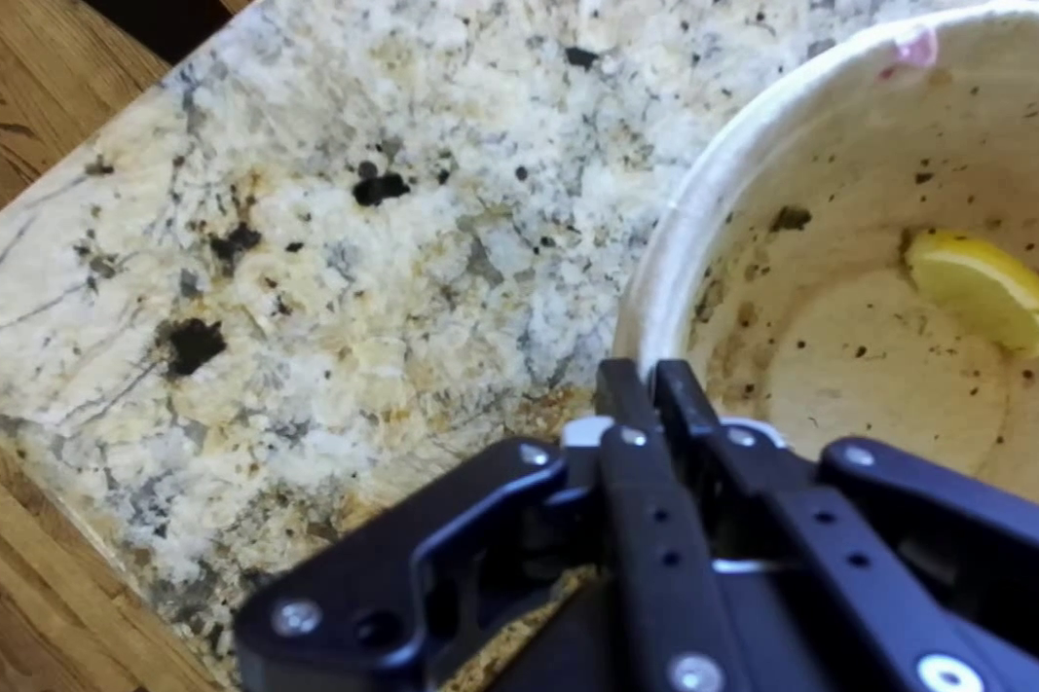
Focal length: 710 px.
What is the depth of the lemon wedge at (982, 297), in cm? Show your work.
Actual size ≈ 2.5 cm
Opposite edges: (966, 323), (1011, 255)
Size in pixels = √((1011 − 966)² + (323 − 255)²) = 82 px
Depth = focal length × actual size ÷ size in pixels = 710 × 2.5 ÷ 82 = 21.6 cm
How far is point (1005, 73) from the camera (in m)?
0.174
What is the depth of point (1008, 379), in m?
0.230
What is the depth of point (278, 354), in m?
0.232
